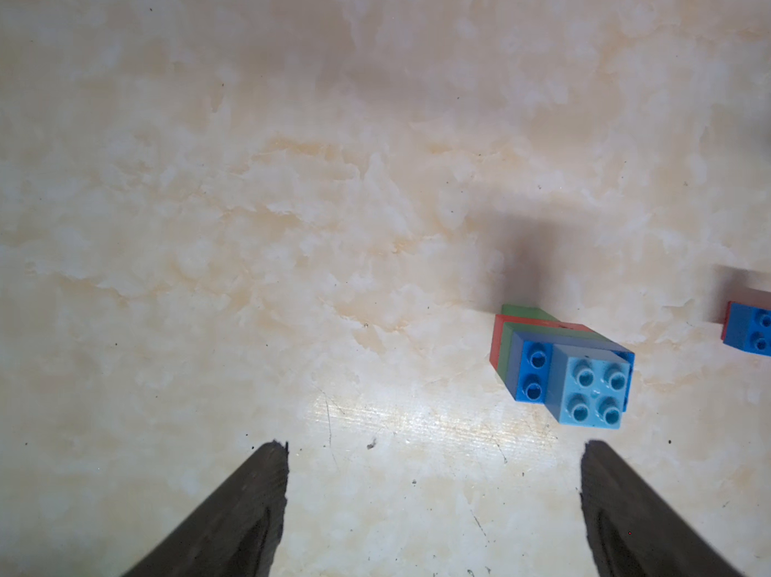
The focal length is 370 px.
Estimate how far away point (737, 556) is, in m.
0.33
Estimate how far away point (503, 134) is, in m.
0.28
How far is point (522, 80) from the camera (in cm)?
27.9
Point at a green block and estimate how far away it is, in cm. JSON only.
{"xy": [511, 328], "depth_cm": 21.8}
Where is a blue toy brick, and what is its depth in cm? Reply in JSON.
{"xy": [757, 328], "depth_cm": 27.0}
